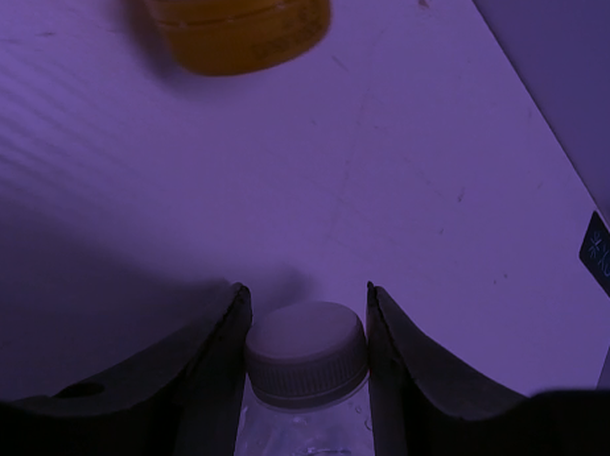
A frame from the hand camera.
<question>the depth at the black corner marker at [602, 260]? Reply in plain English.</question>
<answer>The distance from the camera to the black corner marker at [602, 260] comes out to 34.5 centimetres.</answer>
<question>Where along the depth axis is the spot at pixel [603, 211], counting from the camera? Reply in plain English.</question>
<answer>The spot at pixel [603, 211] appears at a camera distance of 32.6 centimetres.</answer>
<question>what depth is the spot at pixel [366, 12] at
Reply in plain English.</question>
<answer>Seen from the camera, the spot at pixel [366, 12] lies at a depth of 16.8 centimetres.</answer>
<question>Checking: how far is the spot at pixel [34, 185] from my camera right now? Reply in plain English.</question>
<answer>The spot at pixel [34, 185] appears at a camera distance of 11.4 centimetres.</answer>
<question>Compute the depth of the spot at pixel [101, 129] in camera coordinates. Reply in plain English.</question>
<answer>Measured from the camera, the spot at pixel [101, 129] is 12.1 centimetres away.</answer>
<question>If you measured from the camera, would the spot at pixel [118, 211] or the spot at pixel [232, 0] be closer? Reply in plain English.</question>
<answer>Of the two, the spot at pixel [118, 211] and the spot at pixel [232, 0], the one nearest the camera is the spot at pixel [232, 0].</answer>
